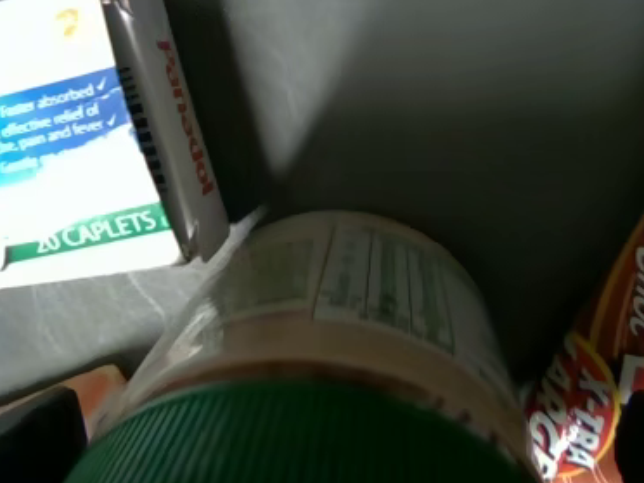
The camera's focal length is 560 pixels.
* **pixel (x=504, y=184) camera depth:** 112 millimetres
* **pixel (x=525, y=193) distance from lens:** 112 millimetres
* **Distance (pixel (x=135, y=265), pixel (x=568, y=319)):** 90 millimetres
